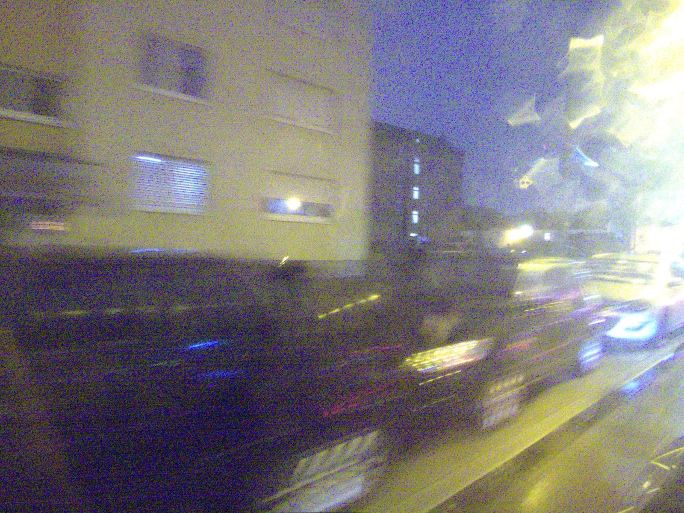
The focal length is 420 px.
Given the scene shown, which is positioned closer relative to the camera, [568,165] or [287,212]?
[287,212]

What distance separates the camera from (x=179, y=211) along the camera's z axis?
10667 millimetres

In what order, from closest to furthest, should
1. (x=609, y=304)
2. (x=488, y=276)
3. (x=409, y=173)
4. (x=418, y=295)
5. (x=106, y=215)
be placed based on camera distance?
(x=418, y=295) < (x=488, y=276) < (x=609, y=304) < (x=106, y=215) < (x=409, y=173)

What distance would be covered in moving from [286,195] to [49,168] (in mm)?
6147

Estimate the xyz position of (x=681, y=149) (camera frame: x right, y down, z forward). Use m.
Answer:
(54.64, -16.54, 70.67)

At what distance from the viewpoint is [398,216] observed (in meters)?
66.7

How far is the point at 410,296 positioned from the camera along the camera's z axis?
14.2 feet

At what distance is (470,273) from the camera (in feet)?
18.7

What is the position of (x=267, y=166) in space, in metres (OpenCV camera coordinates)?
(-2.14, -2.47, 12.02)

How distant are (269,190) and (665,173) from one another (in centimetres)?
8156

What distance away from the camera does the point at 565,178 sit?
18.3 m

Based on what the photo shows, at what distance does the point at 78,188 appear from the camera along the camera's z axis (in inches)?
357

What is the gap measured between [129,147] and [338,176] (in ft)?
20.5

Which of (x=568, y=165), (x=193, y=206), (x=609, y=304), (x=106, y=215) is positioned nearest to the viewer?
(x=609, y=304)

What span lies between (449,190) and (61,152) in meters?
69.9

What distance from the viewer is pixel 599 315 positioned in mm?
6986

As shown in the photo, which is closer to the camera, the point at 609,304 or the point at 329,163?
the point at 609,304

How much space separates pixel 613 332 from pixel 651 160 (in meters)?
84.5

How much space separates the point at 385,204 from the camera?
6496 centimetres

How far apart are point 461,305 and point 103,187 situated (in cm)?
822

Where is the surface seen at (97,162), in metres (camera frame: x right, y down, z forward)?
(-5.51, -2.03, 9.30)

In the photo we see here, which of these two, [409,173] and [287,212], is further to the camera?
[409,173]

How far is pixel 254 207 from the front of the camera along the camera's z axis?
465 inches
